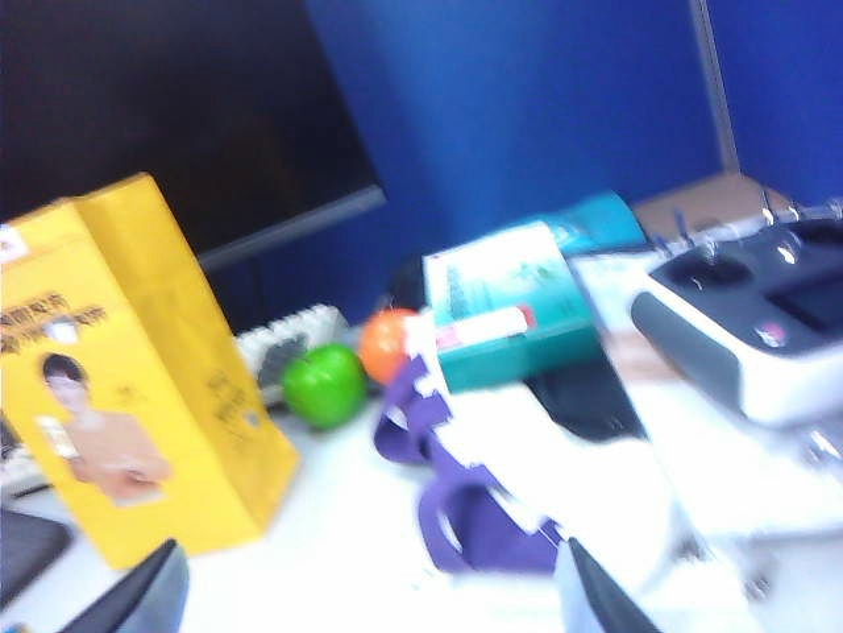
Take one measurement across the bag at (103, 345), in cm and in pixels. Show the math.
Actual size ≈ 27.9 cm
Edge pixels: (34, 211), (211, 552)
Size in the image = √((211 − 34)² + (552 − 211)²) = 384 px
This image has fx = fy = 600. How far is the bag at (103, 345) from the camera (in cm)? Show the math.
Distance = focal length × actual size ÷ size in the image = 600 × 27.9 ÷ 384 = 43.6 cm
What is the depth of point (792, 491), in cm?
28.0
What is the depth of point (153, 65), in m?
0.550
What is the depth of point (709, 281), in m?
0.356
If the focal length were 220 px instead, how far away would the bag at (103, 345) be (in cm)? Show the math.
Distance = focal length × actual size ÷ size in the image = 220 × 27.9 ÷ 384 = 16.0 cm
